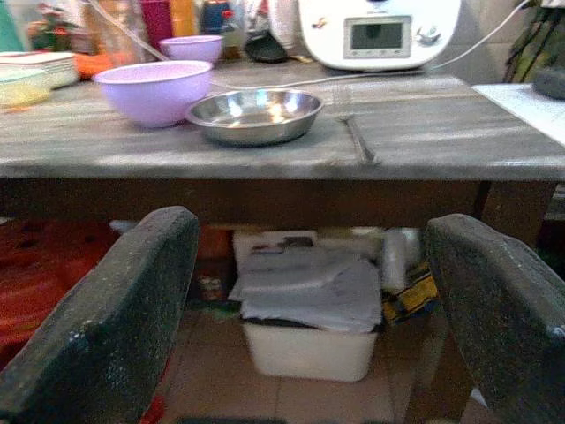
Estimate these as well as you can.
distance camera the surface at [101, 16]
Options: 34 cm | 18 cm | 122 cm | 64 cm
64 cm
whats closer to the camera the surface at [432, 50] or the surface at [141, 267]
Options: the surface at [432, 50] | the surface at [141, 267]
the surface at [141, 267]
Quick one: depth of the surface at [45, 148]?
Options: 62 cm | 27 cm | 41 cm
41 cm
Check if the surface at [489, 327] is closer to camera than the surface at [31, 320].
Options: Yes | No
Yes
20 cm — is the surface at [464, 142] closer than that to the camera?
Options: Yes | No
No
